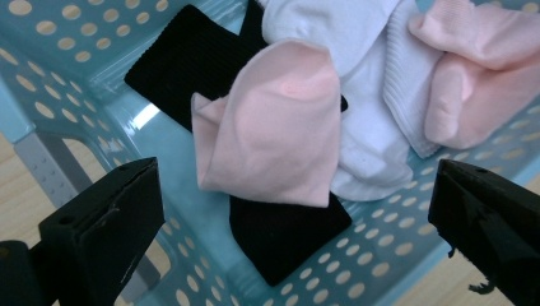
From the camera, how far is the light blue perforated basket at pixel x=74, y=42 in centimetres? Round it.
Roughly 16cm
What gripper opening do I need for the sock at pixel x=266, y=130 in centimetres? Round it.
Roughly 9cm
